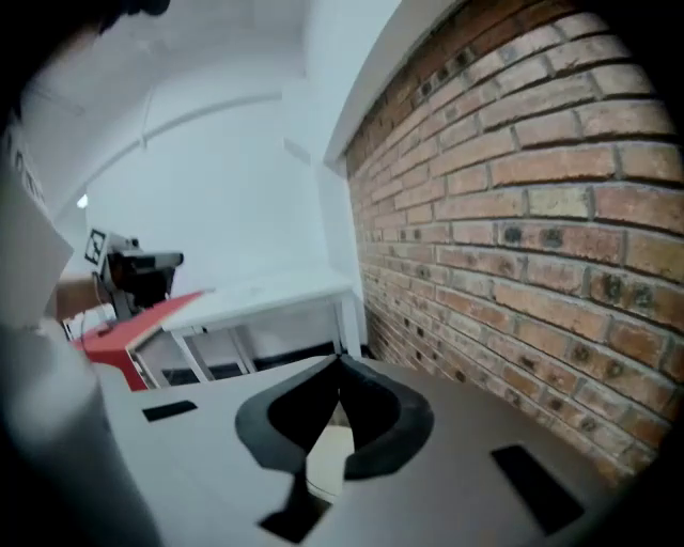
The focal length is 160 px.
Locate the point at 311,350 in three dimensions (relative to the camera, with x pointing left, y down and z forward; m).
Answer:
(0.246, 0.636, 1.297)

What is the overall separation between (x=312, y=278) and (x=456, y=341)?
2.074 ft

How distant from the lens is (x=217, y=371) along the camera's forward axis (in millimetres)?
1108

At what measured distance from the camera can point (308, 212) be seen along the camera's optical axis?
41.37 inches

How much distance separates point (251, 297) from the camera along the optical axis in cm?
61.5

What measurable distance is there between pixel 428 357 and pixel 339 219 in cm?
89.3

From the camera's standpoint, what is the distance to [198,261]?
3.043 feet

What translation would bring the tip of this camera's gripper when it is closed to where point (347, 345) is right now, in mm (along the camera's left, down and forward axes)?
(-41, 263, 597)

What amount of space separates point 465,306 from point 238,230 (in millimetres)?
1246

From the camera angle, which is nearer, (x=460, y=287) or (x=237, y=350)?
(x=460, y=287)

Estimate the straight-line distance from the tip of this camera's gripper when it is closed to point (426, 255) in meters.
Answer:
0.47

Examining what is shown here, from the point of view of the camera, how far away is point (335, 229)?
1015 mm

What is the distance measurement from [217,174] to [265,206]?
0.44 meters

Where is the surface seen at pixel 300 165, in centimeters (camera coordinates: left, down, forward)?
(27.4, -77.5, 97.5)

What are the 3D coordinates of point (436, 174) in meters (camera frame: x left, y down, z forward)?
(-0.257, -0.273, 0.352)

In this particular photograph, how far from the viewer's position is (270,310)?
557 millimetres

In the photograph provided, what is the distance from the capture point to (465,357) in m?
0.36

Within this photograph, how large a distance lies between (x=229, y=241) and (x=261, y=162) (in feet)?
1.94

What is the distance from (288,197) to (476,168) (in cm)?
104.0

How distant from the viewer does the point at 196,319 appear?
0.48 m

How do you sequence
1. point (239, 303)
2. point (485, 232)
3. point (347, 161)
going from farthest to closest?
point (347, 161), point (239, 303), point (485, 232)

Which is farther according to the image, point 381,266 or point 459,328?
point 381,266

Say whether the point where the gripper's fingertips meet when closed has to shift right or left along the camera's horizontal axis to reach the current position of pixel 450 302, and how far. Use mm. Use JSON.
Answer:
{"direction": "right", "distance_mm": 319}

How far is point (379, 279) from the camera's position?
821mm

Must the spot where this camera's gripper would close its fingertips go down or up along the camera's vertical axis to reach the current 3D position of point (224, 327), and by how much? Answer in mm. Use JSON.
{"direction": "down", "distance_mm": 145}

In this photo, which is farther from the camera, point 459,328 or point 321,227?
point 321,227

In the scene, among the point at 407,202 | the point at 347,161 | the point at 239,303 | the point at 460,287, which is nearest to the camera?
the point at 460,287
